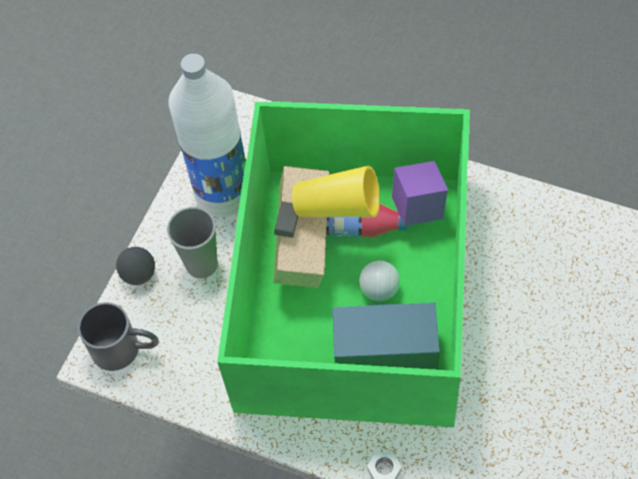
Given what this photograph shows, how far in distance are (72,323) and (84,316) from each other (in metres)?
0.778

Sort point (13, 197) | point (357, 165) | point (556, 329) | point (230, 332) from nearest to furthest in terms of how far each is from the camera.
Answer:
point (230, 332) < point (556, 329) < point (357, 165) < point (13, 197)

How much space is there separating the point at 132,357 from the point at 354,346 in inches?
12.62

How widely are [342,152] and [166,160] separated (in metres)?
0.898

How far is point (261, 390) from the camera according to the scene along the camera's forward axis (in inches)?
59.24

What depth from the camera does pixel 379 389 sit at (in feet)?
4.810

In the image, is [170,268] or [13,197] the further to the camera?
[13,197]

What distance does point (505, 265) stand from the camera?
1.674 meters

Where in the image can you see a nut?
[384, 458]

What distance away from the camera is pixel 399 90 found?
2.591 m

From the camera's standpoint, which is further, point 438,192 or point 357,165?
point 357,165

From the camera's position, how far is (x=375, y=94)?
2589 mm

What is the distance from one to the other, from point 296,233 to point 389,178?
22.4cm

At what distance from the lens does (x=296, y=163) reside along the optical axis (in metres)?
1.749

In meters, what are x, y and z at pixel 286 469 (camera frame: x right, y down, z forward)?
(-0.043, 0.309, 1.561)

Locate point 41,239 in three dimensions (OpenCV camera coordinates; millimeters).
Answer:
(-585, -1, 2448)

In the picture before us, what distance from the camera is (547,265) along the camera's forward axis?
65.76 inches

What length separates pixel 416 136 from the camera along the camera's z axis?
166.0cm

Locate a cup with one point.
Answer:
(193,234)
